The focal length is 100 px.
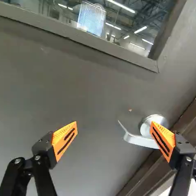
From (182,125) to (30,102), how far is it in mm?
407

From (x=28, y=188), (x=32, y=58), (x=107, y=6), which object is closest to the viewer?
(x=107, y=6)

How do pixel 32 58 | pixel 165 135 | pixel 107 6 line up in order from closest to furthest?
pixel 165 135 → pixel 107 6 → pixel 32 58

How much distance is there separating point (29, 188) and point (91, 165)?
1.007 feet

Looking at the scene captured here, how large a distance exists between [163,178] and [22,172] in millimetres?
365

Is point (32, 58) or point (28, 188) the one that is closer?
point (32, 58)

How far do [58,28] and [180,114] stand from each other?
0.358m

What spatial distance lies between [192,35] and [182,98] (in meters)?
0.146

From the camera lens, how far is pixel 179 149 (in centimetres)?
9.5

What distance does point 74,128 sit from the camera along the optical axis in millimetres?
184

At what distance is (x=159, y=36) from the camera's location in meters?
0.183

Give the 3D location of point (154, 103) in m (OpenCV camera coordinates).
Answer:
(0.151, 0.014, 0.243)

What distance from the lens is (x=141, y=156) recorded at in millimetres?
339

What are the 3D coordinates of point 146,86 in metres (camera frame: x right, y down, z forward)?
(0.119, -0.029, 0.225)

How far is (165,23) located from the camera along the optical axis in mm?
171

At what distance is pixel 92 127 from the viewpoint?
11.26 inches

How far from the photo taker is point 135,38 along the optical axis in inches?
7.59

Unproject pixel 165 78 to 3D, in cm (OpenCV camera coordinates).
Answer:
(16.1, -4.7, 21.5)

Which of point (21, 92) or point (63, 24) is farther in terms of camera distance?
point (21, 92)

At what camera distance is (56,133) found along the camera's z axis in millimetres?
146

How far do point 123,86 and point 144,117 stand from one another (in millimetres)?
116

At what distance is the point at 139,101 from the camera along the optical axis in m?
0.244

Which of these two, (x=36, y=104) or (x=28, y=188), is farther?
(x=28, y=188)
